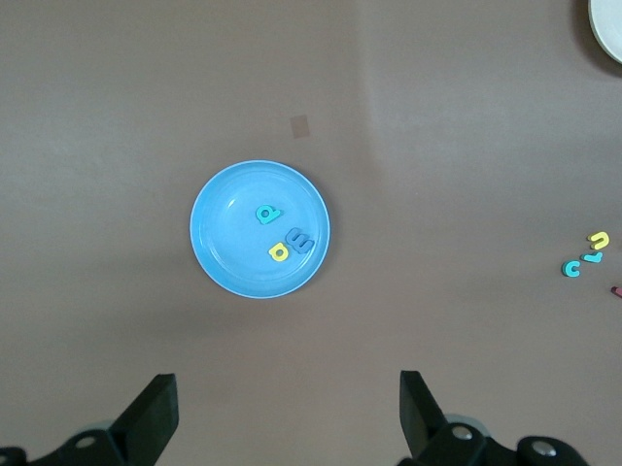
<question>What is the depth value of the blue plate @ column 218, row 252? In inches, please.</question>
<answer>around 21.9 inches</answer>
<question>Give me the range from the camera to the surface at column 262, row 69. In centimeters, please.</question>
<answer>around 52.8 centimeters</answer>
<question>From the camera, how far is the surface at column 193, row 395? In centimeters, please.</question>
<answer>around 60.0 centimeters</answer>
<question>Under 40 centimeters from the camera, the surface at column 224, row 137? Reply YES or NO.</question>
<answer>NO</answer>
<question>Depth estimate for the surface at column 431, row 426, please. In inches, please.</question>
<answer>around 4.4 inches</answer>
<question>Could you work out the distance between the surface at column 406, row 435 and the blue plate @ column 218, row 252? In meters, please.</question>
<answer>around 0.455 meters</answer>
